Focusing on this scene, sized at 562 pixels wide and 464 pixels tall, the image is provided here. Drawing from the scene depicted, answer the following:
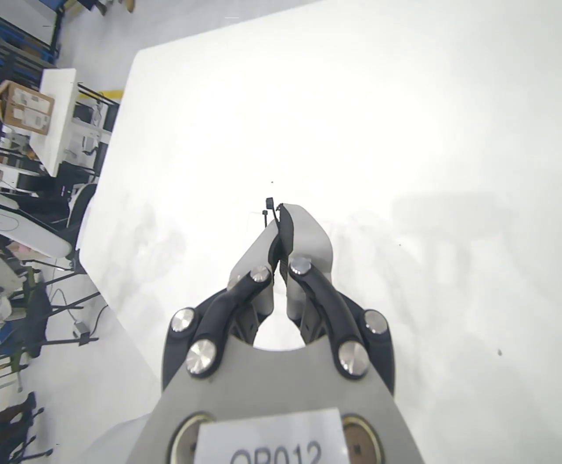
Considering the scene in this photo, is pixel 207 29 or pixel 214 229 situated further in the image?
pixel 207 29

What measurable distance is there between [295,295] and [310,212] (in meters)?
0.148

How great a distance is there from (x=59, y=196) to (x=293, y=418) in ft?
9.129

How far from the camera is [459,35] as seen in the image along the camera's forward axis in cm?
16.4

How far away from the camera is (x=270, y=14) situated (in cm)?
27.7

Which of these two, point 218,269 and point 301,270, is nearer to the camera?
point 301,270

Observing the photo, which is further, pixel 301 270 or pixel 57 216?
pixel 57 216

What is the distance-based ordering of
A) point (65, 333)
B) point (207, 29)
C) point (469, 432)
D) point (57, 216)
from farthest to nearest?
point (65, 333) > point (57, 216) > point (207, 29) > point (469, 432)

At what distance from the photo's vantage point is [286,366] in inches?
2.18

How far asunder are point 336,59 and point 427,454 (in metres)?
0.374

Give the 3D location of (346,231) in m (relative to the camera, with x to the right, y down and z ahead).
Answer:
(0.062, 0.008, 0.200)

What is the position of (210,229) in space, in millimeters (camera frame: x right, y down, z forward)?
(-113, 10, 299)

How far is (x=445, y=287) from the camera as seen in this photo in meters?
0.159

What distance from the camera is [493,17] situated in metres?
0.153

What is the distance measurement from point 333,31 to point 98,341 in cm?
308.8

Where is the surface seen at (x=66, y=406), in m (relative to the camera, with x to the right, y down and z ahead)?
(-2.770, 2.306, 2.409)

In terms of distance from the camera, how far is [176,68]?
0.389 m

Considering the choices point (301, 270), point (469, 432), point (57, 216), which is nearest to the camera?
point (301, 270)

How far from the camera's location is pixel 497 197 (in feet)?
0.479

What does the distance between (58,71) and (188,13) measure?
1.068 meters

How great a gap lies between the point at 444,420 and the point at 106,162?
30.24 inches

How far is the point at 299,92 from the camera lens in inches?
9.42

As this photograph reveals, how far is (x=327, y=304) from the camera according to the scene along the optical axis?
0.068 metres
